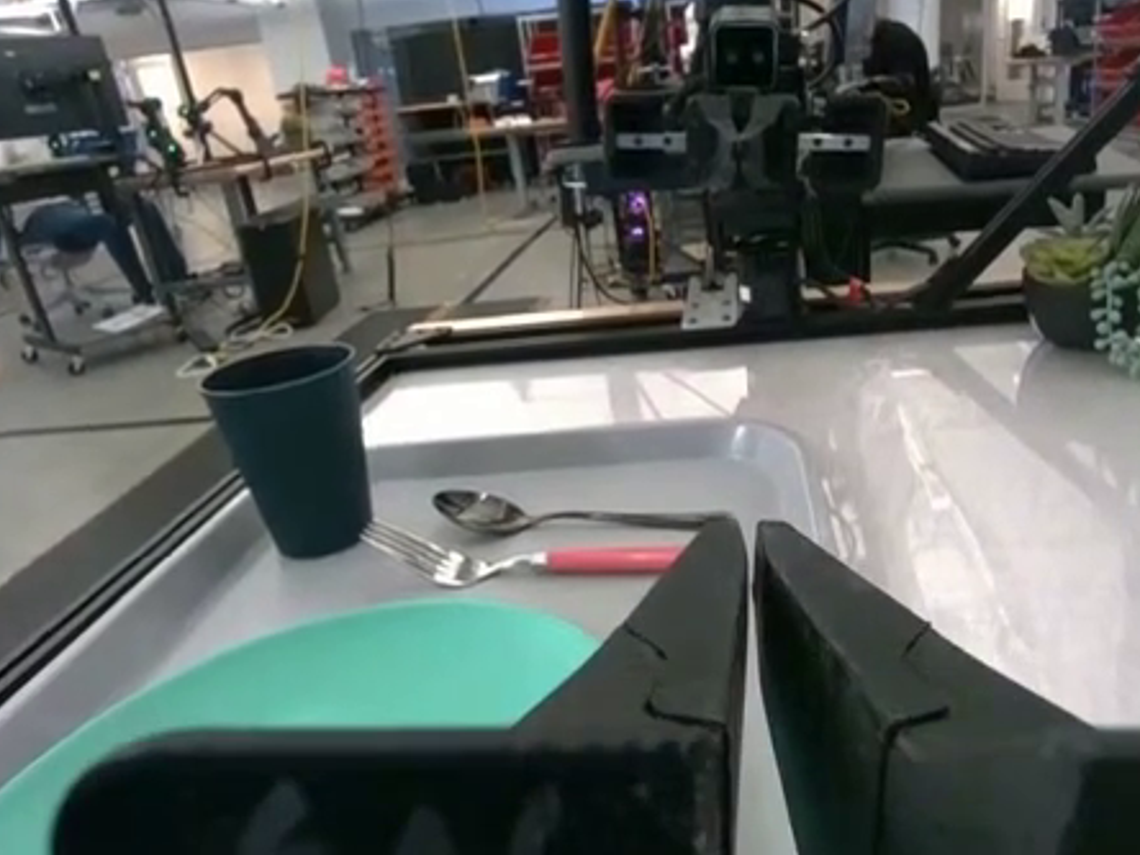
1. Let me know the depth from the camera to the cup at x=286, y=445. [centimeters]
roughly 43.2 centimeters
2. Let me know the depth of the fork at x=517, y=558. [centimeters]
roughly 41.2 centimeters
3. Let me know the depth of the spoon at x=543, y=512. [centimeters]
roughly 46.5 centimeters
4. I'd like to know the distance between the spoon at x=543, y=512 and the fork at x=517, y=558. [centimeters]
roughly 5.6 centimeters
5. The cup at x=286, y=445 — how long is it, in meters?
roughly 0.117 meters
